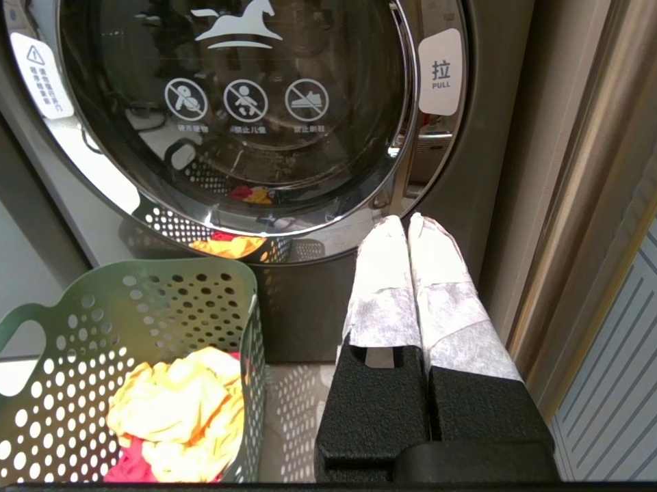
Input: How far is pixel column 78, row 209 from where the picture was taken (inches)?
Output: Around 26 inches.
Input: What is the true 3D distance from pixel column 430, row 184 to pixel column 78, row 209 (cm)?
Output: Around 51 centimeters.
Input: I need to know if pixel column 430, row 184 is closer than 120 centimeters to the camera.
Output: Yes.
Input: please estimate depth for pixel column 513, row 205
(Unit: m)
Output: Around 0.61 meters.
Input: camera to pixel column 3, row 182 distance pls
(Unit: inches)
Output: Around 26 inches.
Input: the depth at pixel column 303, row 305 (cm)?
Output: Around 75 centimeters.
